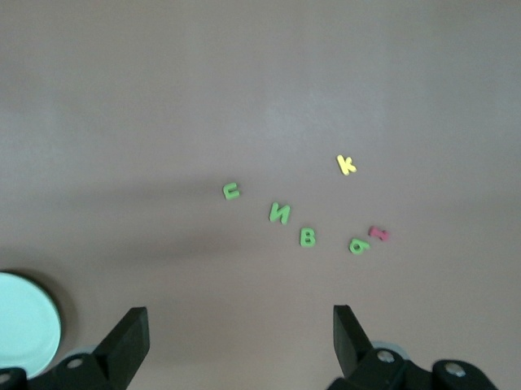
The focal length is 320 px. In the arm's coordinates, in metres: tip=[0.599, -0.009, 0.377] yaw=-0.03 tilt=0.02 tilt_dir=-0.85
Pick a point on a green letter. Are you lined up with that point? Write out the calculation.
Green letter: at (282, 211)
Spot straight below the gripper: (250, 202)
Gap right in the picture ≈ 0.055 m
Gap up in the picture ≈ -0.017 m
Picture right, in the arm's axes = (cos(yaw), sin(yaw)) = (cos(-0.03), sin(-0.03)) = (1.000, -0.030)
Picture up, in the arm's axes = (-sin(yaw), cos(yaw)) = (0.030, 1.000)
Move = gap right × picture right + gap up × picture up = 0.055 × (1.000, -0.030) + (-0.017) × (0.030, 1.000) = (0.054, -0.019) m
Goal = tip + move = (0.599, -0.009) + (0.054, -0.019) = (0.653, -0.028) m
Distance to move = √(0.054² + (-0.019)²) = 0.057 m
Lined up (within 0.02 m)? 0.057 ≥ 0.02, so no
